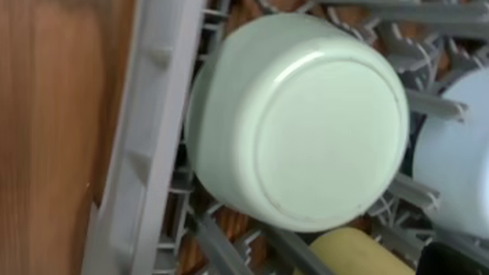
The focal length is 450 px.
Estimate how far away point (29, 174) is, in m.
0.27
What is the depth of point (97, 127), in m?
0.28
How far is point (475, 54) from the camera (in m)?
0.32
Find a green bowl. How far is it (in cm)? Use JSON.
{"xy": [307, 123], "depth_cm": 20.6}
